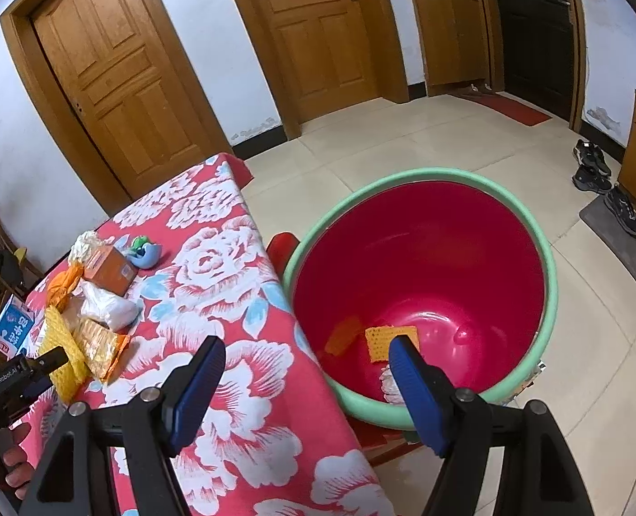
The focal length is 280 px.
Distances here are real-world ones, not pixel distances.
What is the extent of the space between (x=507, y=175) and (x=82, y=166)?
2.391m

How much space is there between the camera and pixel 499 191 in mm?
216

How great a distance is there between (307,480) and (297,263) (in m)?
0.192

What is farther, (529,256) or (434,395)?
(529,256)

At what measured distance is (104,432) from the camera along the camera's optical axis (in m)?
0.051

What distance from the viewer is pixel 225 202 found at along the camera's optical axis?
300 mm

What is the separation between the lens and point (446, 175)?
10.10 inches

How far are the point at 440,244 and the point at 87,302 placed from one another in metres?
0.406

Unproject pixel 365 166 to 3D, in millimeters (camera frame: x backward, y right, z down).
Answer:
(-1286, 233, -444)

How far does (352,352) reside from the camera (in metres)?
0.394

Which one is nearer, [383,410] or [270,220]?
[383,410]

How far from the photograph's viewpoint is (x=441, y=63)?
1.592 metres

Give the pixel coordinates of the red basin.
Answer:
(549, 296)

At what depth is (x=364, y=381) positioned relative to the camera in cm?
37.2

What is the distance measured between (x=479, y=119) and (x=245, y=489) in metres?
1.972

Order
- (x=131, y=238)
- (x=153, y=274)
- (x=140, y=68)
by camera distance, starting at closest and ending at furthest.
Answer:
(x=153, y=274), (x=131, y=238), (x=140, y=68)

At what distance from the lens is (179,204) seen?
1.109 ft

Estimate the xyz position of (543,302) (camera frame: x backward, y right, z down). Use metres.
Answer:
(-0.160, 0.175, 0.032)
